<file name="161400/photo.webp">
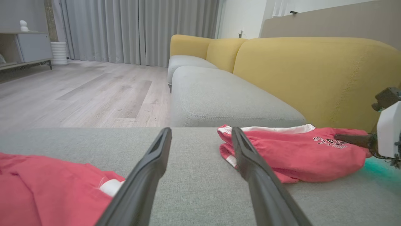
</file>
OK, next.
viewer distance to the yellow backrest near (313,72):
0.69 meters
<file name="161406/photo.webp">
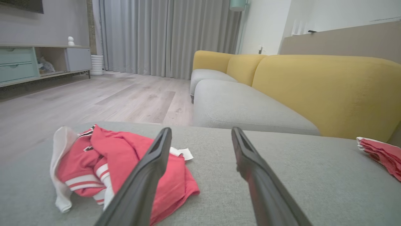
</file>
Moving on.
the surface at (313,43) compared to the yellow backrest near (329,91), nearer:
the yellow backrest near (329,91)
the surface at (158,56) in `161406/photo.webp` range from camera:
3.37 meters
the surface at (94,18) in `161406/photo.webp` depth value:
2.84 meters
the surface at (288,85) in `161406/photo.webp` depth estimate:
1.05 meters
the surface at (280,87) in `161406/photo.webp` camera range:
1.13 meters
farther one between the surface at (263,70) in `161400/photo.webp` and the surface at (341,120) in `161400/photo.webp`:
the surface at (263,70) in `161400/photo.webp`
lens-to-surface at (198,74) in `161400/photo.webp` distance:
1.04 meters
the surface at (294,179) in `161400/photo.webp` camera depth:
0.23 meters
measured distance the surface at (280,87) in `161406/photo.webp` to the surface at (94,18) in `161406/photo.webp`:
3.59 meters
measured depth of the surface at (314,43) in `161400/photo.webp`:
0.72 meters
